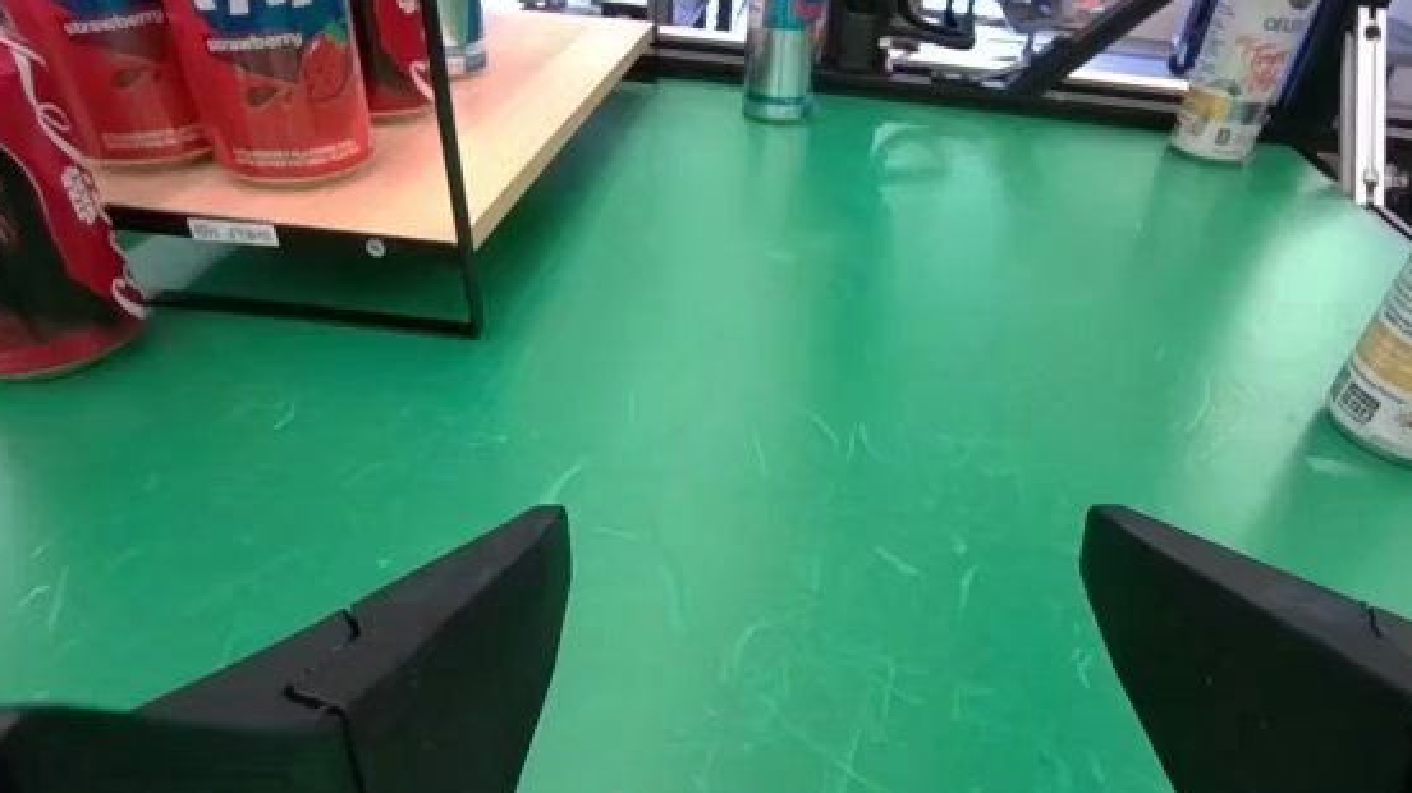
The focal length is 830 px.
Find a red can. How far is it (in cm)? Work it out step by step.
Location: (31, 290)
Edges: (34, 52), (34, 374)
Span in pixels = 374 - 52 = 322 px
Physical span ≈ 11.4 cm
Depth = focal length * physical span / span in pixels = 830 * 11.4 / 322 = 29.4 cm
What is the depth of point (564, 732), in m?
0.218
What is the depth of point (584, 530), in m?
0.278
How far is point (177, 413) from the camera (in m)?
0.309
